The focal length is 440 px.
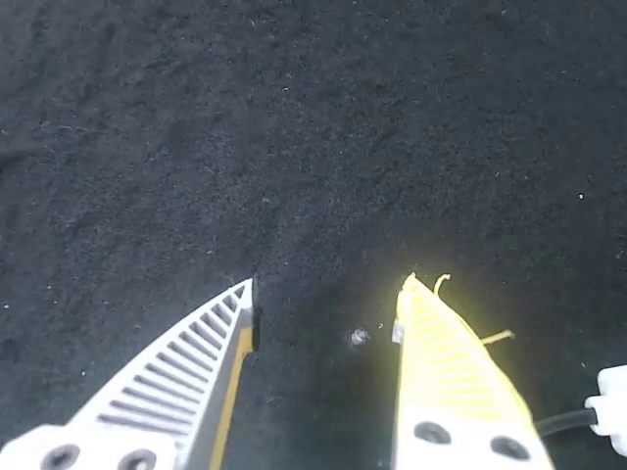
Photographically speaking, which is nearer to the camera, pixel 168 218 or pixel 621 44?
pixel 168 218

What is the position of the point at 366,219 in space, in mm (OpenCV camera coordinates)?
(26, -3, 178)

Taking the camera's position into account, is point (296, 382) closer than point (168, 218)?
Yes

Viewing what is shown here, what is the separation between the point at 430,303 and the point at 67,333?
0.129 meters

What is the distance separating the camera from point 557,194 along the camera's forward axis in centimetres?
18.0

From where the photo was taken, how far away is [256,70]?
0.205m

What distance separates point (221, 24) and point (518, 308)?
7.10 inches

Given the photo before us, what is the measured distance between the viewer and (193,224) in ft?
0.583

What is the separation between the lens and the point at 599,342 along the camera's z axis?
6.26 inches

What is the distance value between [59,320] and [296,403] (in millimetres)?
92

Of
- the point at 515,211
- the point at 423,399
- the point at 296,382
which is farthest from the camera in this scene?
the point at 515,211

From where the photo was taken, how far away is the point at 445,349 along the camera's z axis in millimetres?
97

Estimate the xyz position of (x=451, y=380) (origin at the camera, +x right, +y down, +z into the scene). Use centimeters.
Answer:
(2.9, 3.0, 8.8)

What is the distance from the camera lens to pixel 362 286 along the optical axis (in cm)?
16.8

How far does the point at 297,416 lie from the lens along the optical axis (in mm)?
151

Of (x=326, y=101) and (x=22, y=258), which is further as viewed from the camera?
(x=326, y=101)

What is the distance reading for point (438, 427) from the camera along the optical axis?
7.7 cm

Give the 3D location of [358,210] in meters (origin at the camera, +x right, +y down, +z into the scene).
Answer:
(0.023, -0.007, 0.179)

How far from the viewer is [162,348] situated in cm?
9.7

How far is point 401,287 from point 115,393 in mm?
110

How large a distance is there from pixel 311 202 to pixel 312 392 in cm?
7.2

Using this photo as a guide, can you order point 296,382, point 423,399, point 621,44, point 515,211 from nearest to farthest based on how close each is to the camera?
point 423,399 → point 296,382 → point 515,211 → point 621,44

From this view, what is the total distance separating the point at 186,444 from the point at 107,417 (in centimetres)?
1.6
